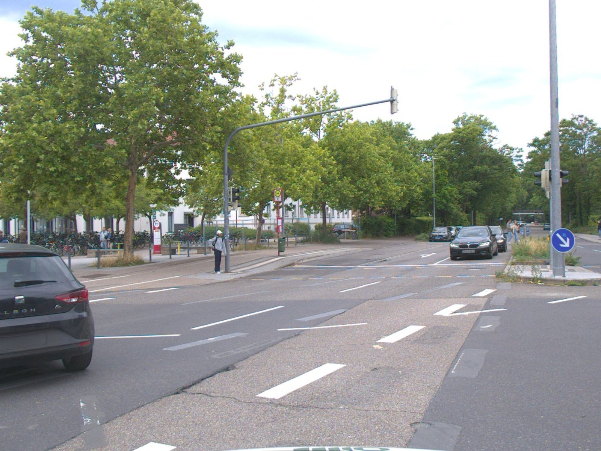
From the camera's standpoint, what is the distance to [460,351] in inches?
293

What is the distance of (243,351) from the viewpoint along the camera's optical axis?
7951 millimetres

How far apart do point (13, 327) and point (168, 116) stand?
2046 cm

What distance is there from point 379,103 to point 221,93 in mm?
6093

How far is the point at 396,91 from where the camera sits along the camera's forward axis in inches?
857

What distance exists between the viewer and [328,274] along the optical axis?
22.5 metres

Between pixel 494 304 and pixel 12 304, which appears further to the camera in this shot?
pixel 494 304

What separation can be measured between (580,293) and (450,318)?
4.98 metres

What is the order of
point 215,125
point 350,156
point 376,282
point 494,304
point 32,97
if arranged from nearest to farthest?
point 494,304, point 376,282, point 32,97, point 215,125, point 350,156

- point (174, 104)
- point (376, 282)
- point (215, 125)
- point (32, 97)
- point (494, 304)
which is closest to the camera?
point (494, 304)

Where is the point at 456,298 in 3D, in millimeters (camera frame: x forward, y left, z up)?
(12937, -3351, -1487)

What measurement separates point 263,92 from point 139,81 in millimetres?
17428

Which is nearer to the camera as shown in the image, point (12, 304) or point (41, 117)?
point (12, 304)

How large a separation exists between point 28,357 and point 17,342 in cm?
18

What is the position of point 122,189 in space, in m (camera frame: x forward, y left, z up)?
(30.86, 9.02, 1.74)

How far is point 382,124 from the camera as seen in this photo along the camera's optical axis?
76157mm

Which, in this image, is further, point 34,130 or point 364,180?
point 364,180

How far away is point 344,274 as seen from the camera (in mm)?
22011

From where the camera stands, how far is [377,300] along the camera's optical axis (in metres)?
13.1

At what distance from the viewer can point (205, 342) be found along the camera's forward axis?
864cm

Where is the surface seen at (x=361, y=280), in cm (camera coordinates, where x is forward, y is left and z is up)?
(1910, -192, -164)

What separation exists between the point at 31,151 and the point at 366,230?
45.3 m

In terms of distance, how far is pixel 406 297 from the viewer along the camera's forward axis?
13.5 m
